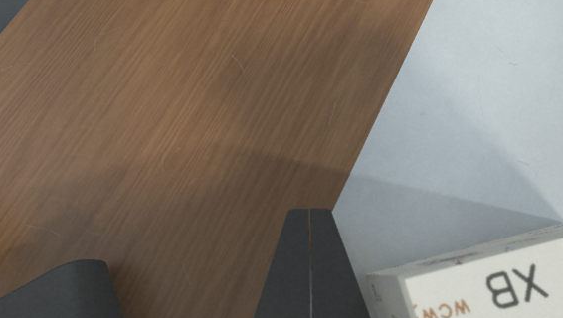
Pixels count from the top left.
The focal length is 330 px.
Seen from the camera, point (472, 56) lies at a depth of 15 centimeters.
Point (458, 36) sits 15 centimeters from the camera.
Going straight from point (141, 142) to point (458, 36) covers 16 centimeters.
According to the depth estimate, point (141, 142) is 16 centimeters from the camera.
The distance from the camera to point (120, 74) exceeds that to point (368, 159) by 4 centimeters.
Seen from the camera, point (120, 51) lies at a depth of 19 centimeters.
